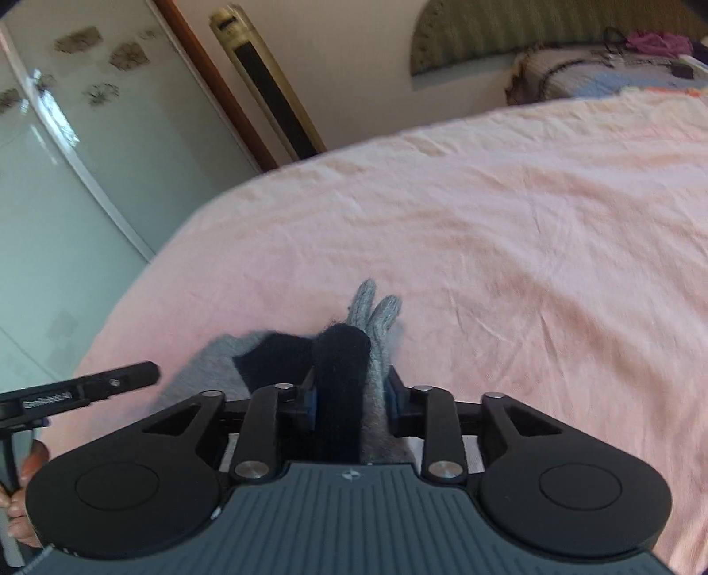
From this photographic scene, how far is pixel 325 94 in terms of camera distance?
3.537ft

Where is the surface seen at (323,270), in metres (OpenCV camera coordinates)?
(-0.023, -0.023, 0.285)

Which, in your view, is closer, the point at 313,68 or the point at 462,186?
the point at 462,186

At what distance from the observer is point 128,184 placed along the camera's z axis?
0.784 m

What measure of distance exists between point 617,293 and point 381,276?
16.6 centimetres

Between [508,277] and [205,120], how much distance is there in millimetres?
1320

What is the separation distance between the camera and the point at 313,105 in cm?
112.1

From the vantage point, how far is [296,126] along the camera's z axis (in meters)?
1.005

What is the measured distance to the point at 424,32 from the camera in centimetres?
80.8

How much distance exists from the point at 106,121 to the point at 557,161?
112.3 cm

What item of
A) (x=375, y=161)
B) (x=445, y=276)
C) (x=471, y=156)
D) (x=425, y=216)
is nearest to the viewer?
(x=445, y=276)

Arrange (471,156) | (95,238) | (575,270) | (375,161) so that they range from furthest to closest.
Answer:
(95,238) → (375,161) → (471,156) → (575,270)

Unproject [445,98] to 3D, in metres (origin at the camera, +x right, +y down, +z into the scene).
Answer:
(0.342, -0.705, 0.985)

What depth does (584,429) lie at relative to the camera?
0.110 metres

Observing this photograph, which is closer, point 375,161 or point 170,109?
point 375,161

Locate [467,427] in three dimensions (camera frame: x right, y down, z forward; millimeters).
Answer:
(34, 38, 85)

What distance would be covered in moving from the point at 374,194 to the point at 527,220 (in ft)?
0.567

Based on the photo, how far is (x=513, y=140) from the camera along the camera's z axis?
0.303 m

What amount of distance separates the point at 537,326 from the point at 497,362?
3.1 cm

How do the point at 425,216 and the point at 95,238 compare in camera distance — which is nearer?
the point at 425,216

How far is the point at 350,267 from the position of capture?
271 mm

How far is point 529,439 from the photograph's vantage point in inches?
2.43

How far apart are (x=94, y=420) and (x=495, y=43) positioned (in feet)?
4.421
